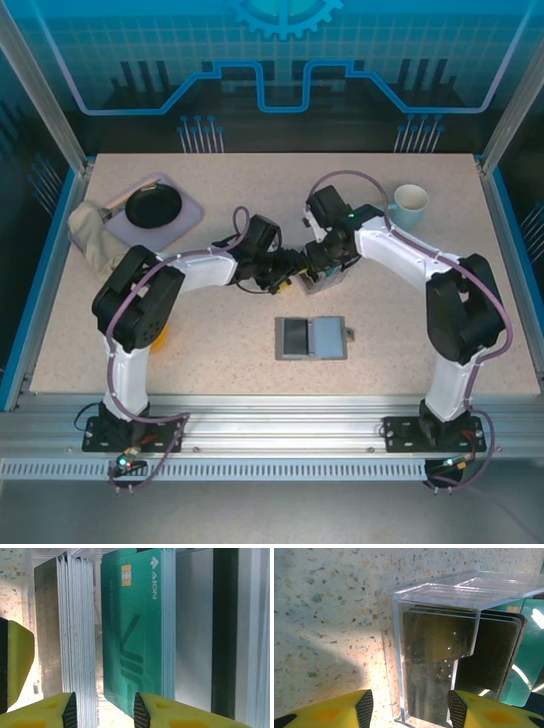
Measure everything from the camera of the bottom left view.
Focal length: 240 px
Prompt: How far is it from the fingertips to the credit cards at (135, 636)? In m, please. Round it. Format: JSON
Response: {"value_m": 0.04}

